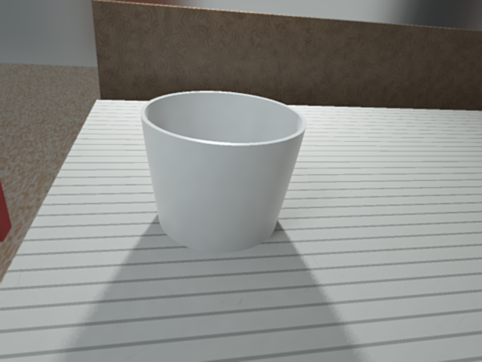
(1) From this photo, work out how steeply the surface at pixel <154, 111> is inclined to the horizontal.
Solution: 85°.
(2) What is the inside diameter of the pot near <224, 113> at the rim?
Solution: 13.7 centimetres.
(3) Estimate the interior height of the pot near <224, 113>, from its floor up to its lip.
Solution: 9.9 centimetres.
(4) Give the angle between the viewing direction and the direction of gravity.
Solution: 62°.
